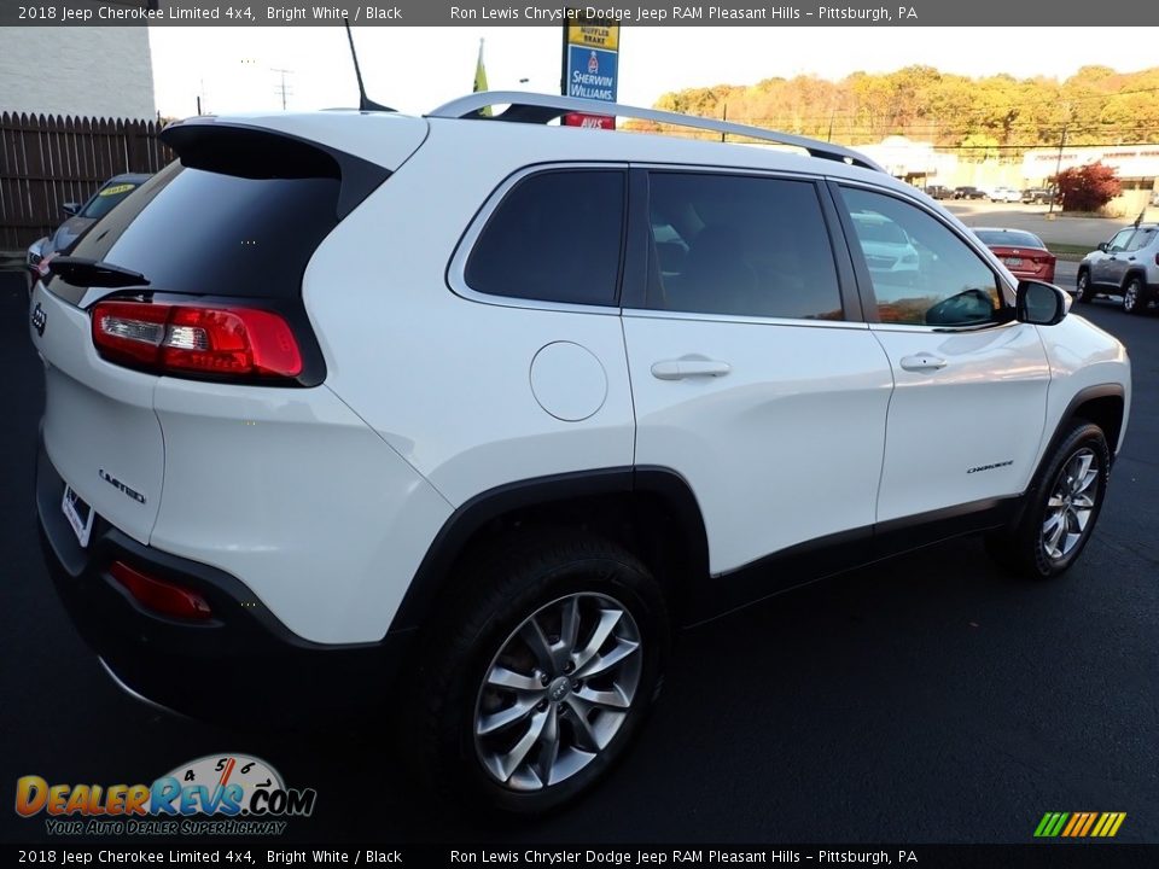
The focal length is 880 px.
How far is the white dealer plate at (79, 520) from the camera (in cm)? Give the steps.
Edges: (65, 487), (90, 536)
Actual size: about 13.6 cm
Apparent size = sqrt((90 - 65)^2 + (536 - 487)^2) = 55 px
Distance from the camera = focal length * actual size / apparent size = 880 * 13.6 / 55 = 217.6 cm
